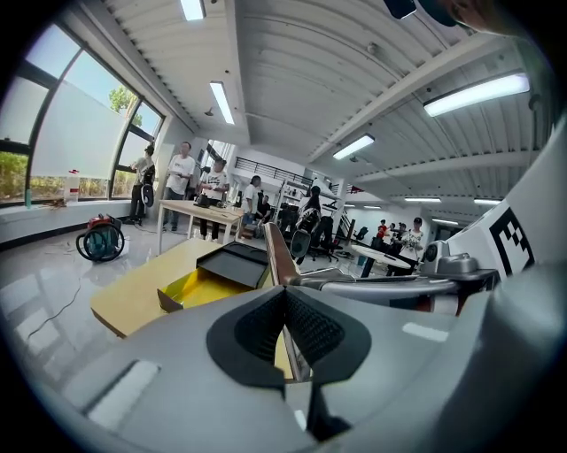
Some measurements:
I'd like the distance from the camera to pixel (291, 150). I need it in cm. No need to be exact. It's 974 cm away.
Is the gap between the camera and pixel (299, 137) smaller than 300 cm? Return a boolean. false
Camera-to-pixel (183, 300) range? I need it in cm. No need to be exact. The camera is 66 cm from pixel (183, 300).
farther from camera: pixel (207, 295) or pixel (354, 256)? Pixel (354, 256), I'd say.
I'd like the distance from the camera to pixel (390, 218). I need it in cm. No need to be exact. The depth is 1216 cm.
